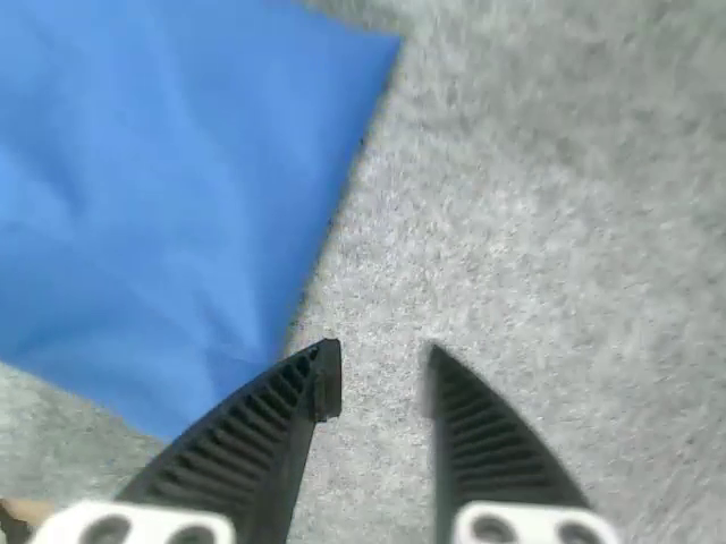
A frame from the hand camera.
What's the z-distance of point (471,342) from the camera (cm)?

I'd say 20.8 centimeters.

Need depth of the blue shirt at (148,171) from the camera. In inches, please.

7.1 inches.

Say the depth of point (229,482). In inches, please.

The camera is 3.3 inches from point (229,482).

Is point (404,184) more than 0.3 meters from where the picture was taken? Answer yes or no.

no

